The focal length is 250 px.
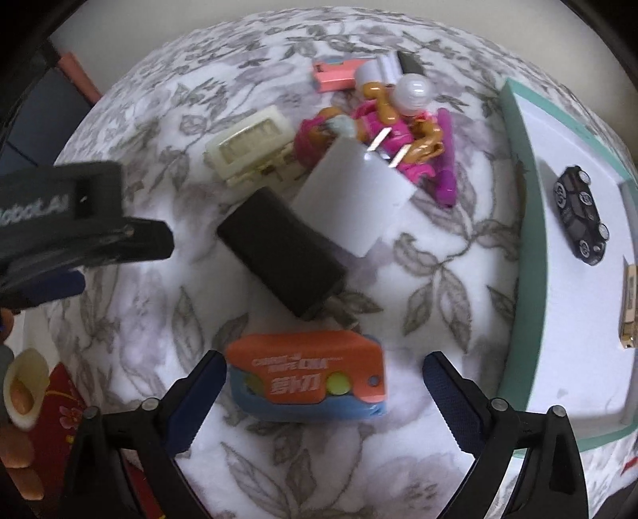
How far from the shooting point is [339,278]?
89 mm

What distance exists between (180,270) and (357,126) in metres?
0.133

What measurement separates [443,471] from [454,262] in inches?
4.70

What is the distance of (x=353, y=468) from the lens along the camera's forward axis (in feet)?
0.332

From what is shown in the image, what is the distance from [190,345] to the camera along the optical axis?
0.412 feet

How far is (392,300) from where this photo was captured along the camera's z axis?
0.120m

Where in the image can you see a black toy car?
(580, 218)

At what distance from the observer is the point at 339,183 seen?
0.312 feet

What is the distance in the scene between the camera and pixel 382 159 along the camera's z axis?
90 millimetres

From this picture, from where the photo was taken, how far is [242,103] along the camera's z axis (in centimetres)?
16.9

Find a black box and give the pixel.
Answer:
(281, 250)

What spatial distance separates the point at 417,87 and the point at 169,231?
135mm

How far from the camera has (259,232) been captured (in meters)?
0.091

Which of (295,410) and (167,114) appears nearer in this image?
(295,410)

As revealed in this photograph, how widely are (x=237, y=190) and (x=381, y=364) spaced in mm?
133

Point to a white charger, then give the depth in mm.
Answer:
(353, 196), 97 mm

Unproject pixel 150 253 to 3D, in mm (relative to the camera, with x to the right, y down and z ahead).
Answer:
(-75, -12, 87)

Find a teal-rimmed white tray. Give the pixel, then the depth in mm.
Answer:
(534, 253), 97 mm

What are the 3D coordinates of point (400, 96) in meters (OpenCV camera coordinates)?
(0.035, -0.084, 0.085)

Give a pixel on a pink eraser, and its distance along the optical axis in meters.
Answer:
[335, 74], 0.142 meters

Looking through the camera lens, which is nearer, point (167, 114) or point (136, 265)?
point (136, 265)
